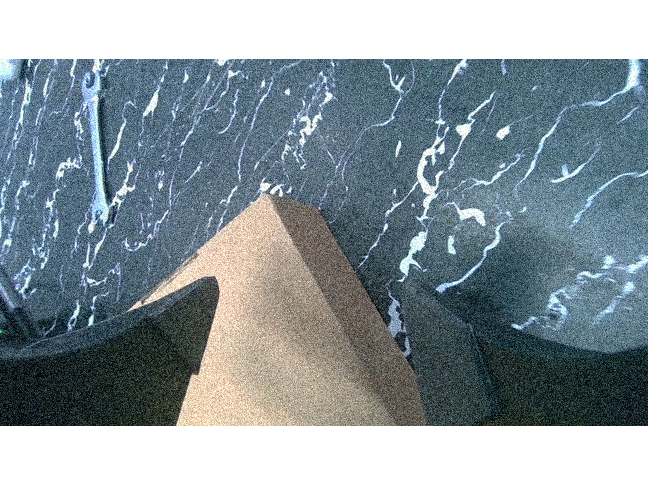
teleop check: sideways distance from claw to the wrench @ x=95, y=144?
Left 0.252 metres.
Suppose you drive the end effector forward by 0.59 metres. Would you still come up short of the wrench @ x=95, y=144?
No.
